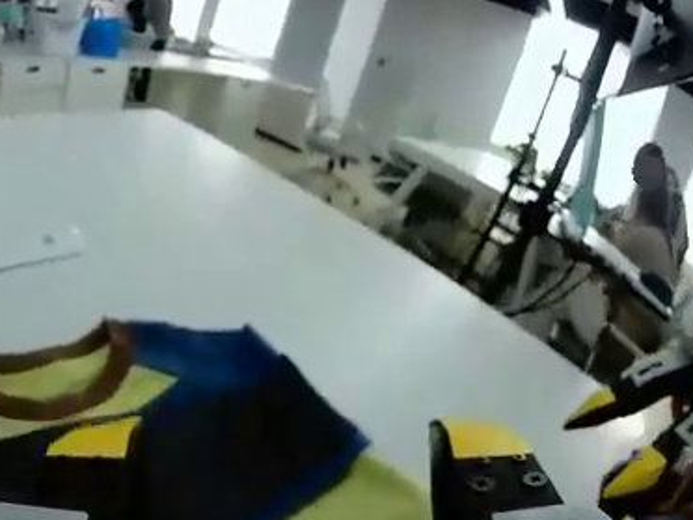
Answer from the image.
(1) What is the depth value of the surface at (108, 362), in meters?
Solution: 0.242
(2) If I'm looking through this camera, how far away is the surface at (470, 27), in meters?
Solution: 4.033
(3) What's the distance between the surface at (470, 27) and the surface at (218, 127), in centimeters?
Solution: 334.9
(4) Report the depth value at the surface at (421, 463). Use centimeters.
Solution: 28.2
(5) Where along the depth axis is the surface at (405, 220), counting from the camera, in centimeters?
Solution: 265.2
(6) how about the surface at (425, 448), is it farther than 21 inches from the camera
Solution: nope
